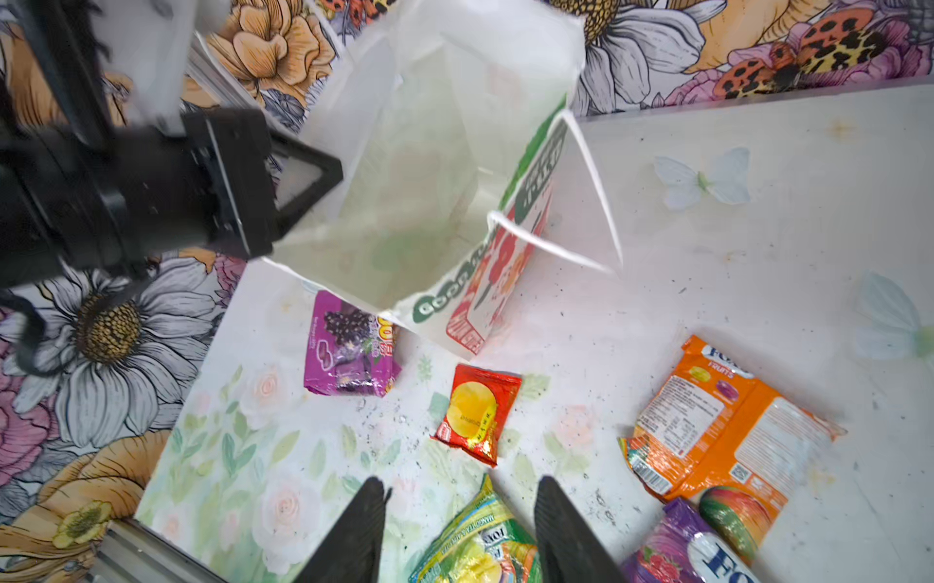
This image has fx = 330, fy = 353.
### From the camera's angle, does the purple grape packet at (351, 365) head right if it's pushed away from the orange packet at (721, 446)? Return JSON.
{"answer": "no"}

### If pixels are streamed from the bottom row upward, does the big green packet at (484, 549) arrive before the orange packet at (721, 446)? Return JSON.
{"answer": "yes"}

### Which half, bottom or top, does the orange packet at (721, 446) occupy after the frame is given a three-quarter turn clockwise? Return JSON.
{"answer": "top"}

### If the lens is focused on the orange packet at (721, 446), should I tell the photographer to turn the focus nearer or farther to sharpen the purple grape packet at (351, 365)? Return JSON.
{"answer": "farther"}

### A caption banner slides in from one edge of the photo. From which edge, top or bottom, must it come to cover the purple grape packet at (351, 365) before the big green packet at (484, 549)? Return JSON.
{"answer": "top"}

